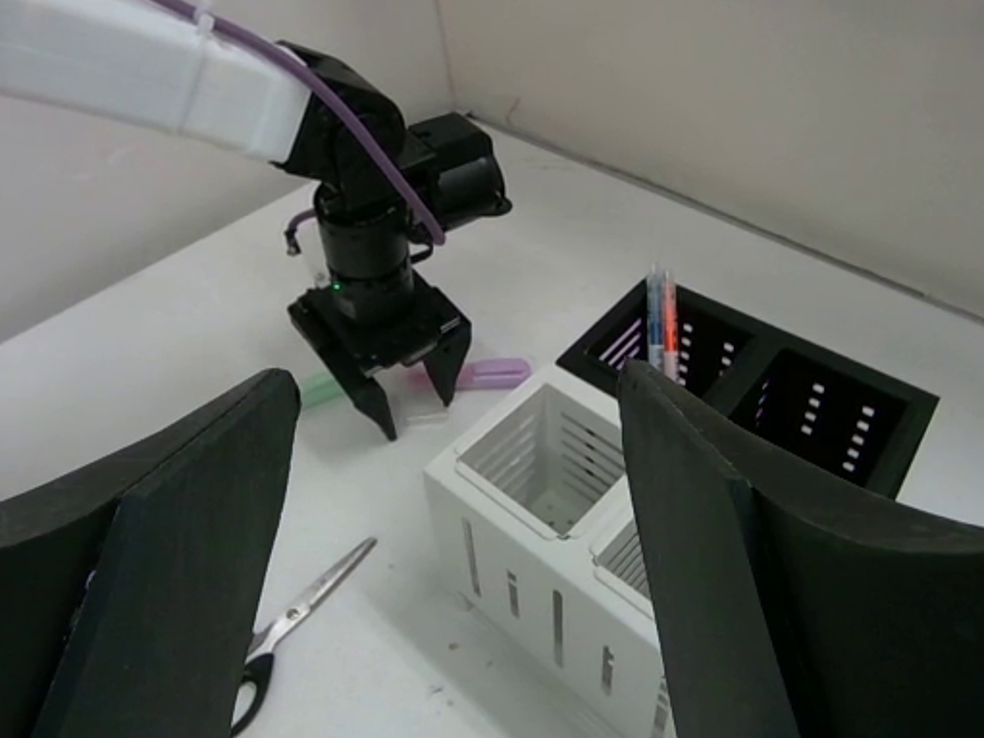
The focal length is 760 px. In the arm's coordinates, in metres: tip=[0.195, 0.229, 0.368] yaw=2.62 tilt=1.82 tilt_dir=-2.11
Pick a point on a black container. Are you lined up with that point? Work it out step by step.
Black container: at (832, 411)
Going straight down, the gripper lands: below the picture
Gap right in the picture ≈ 0.194 m
Gap up in the picture ≈ 0.216 m
Picture right, in the arm's axes = (cos(yaw), sin(yaw)) = (cos(2.62), sin(2.62)) = (-0.867, 0.498)
Picture up, in the arm's axes = (-sin(yaw), cos(yaw)) = (-0.498, -0.867)
Move = gap right * picture right + gap up * picture up = 0.194 * (-0.867, 0.498) + 0.216 * (-0.498, -0.867) = (-0.276, -0.091) m
Target = tip + move = (0.195, 0.229) + (-0.276, -0.091) = (-0.081, 0.138) m
Distance to move = sqrt((-0.276)^2 + (-0.091)^2) = 0.291 m
Lined up (within 0.02 m)? 0.291 >= 0.02, so no
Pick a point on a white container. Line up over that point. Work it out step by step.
White container: at (538, 451)
Going straight down, the gripper lands: below the picture
Gap right in the picture ≈ 0.016 m
Gap up in the picture ≈ 0.215 m
Picture right, in the arm's axes = (cos(yaw), sin(yaw)) = (cos(2.62), sin(2.62)) = (-0.867, 0.498)
Picture up, in the arm's axes = (-sin(yaw), cos(yaw)) = (-0.498, -0.867)
Move = gap right * picture right + gap up * picture up = 0.016 * (-0.867, 0.498) + 0.215 * (-0.498, -0.867) = (-0.121, -0.178) m
Target = tip + move = (0.195, 0.229) + (-0.121, -0.178) = (0.074, 0.051) m
Distance to move = sqrt((-0.121)^2 + (-0.178)^2) = 0.215 m
Lined up already (within 0.02 m)? 0.215 >= 0.02, so no
